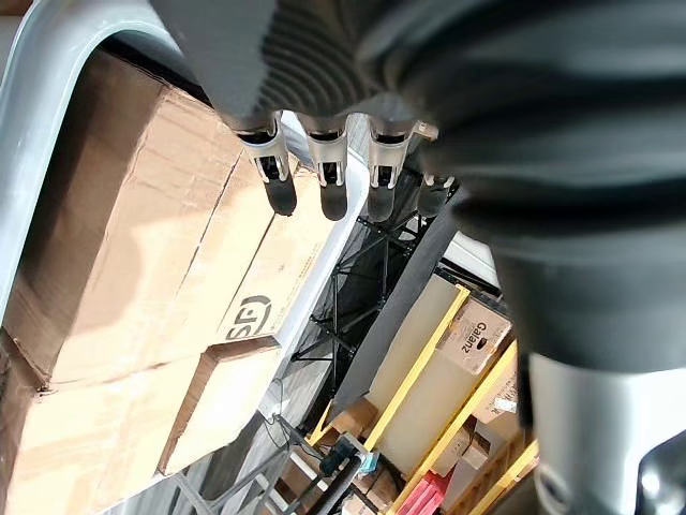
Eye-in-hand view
### What's the depth of pixel (519, 378) in this frame? Give it in inches.
Along the camera's viewing axis, pixel (519, 378) is 2.8 inches out.

### For pixel (83, 314) and pixel (644, 238), how much farther from the camera is the first? Give it in inches.
Taking pixel (644, 238) as the reference, pixel (83, 314) is farther away by 8.3 inches.

### So how far away from us is the cardboard boxes at (129, 215) in this picture? Give it in inches.
The camera is separated from the cardboard boxes at (129, 215) by 9.3 inches.

### Is pixel (196, 191) or is pixel (545, 451) the farther one from the camera?
Seen from the camera, of pixel (196, 191) and pixel (545, 451) the further one is pixel (196, 191).

### need distance pixel (196, 191) to the cardboard boxes at (129, 215)
Give it in inches.
Measured in 3D, the distance from pixel (196, 191) to the cardboard boxes at (129, 215) is 2.1 inches.

### What's the as-the-crow-flies distance from pixel (644, 238) to pixel (653, 482)? Give it in inches.
Straight-line distance, pixel (644, 238) to pixel (653, 482): 2.2 inches.

